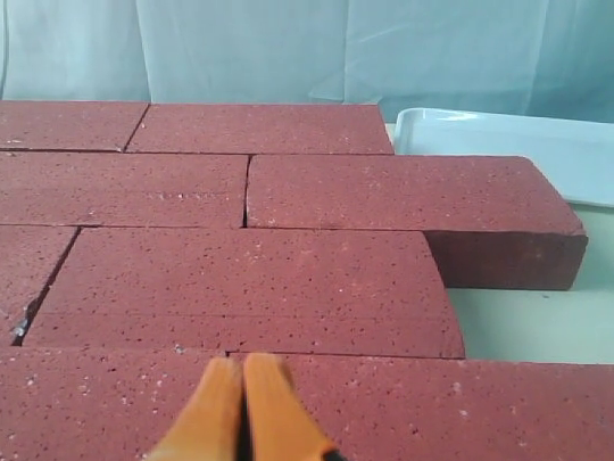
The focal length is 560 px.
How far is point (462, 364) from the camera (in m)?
0.288
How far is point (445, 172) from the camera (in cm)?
45.6
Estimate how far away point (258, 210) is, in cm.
41.4
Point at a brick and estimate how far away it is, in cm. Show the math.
Location: (498, 227)
Edges: (248, 218), (580, 224)
Size in the image = √((580 - 248)² + (224 - 218)²) = 332 px
Actual size ≈ 23.1 cm
Distance = focal length × actual size / size in the image = 560 × 23.1 / 332 = 39.0 cm
